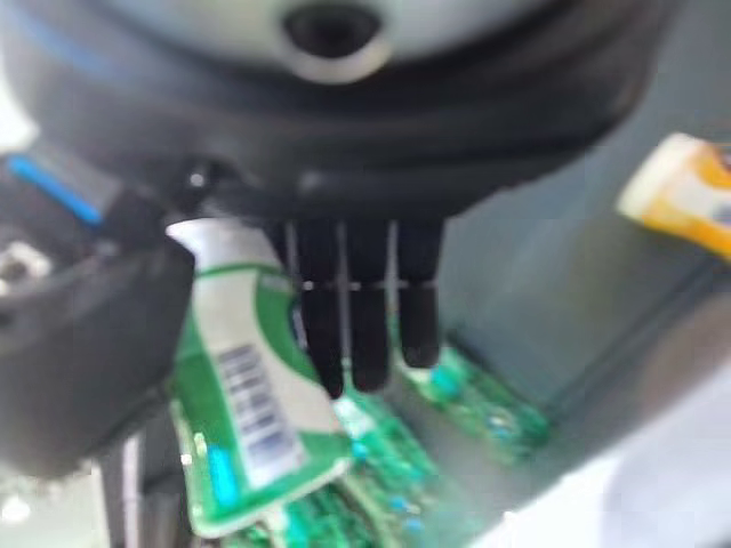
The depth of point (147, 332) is 6 cm.
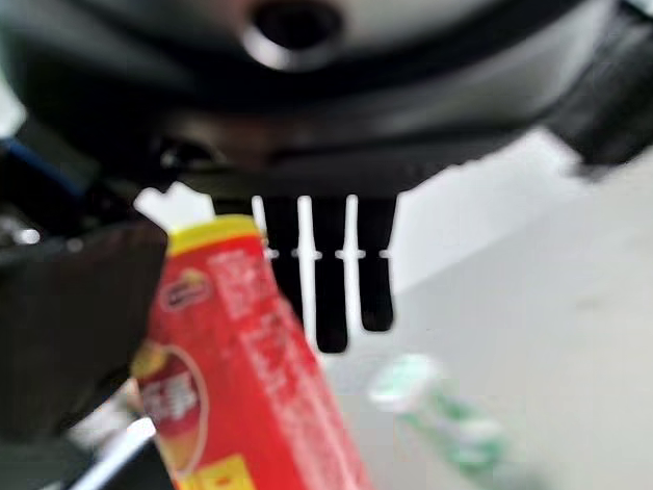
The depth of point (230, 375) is 7 cm.
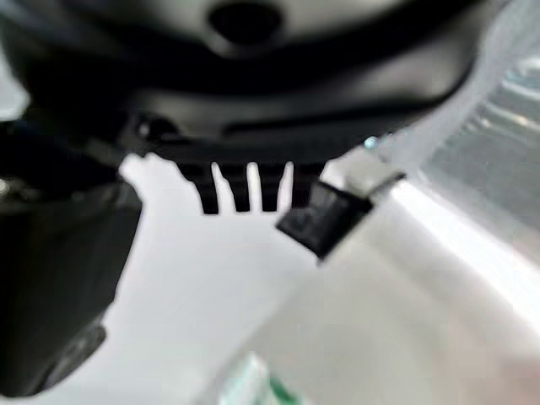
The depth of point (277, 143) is 6 cm.
